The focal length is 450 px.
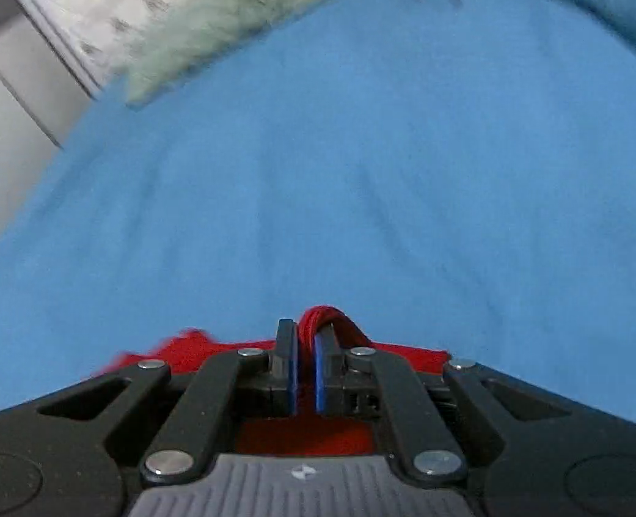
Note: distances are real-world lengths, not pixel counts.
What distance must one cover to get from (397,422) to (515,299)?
204 mm

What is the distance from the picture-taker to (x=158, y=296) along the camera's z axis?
1.404ft

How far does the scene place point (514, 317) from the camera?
0.241 meters

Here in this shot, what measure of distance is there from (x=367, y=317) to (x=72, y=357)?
1.095 ft

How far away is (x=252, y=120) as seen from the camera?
1.973 feet

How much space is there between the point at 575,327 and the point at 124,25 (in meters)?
1.488

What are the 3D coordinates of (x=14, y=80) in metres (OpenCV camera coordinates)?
(-1.022, -0.589, 1.198)

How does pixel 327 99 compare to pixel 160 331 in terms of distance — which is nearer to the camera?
pixel 160 331

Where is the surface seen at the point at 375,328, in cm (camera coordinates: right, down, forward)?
(3.7, 4.5, 28.6)

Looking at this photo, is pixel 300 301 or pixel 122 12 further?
pixel 122 12

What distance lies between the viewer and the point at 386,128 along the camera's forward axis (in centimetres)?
42.8

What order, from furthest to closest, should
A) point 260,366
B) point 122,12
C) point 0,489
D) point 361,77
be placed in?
point 122,12, point 361,77, point 260,366, point 0,489

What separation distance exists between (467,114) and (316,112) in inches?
8.06

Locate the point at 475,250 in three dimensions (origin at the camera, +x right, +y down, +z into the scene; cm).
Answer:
(10.3, -0.5, 28.5)

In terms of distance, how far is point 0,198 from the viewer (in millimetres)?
1078

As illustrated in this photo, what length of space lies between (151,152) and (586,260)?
2.244 feet

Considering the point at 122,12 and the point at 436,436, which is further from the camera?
the point at 122,12

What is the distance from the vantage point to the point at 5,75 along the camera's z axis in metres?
1.155

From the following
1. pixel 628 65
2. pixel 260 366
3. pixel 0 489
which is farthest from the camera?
pixel 628 65

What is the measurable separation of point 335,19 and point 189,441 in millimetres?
795

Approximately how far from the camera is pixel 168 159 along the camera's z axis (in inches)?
26.05

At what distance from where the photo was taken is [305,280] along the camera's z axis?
0.347 m

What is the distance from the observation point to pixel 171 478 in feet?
0.184
